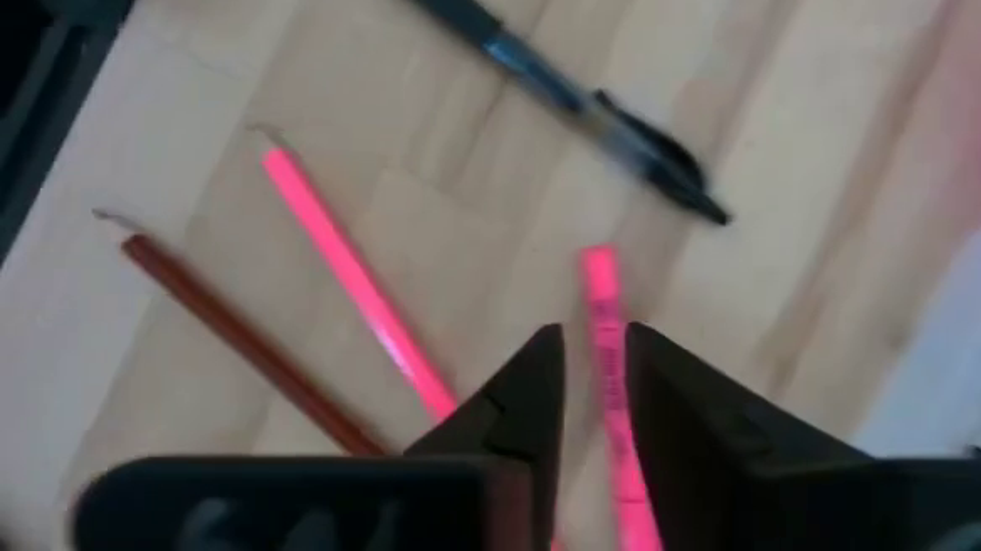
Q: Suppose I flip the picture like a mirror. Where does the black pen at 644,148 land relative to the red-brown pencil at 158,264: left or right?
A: left
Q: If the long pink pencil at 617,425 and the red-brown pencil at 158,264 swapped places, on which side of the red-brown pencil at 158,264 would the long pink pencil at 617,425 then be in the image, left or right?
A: left
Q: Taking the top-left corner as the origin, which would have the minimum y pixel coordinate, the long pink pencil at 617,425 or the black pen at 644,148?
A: the black pen
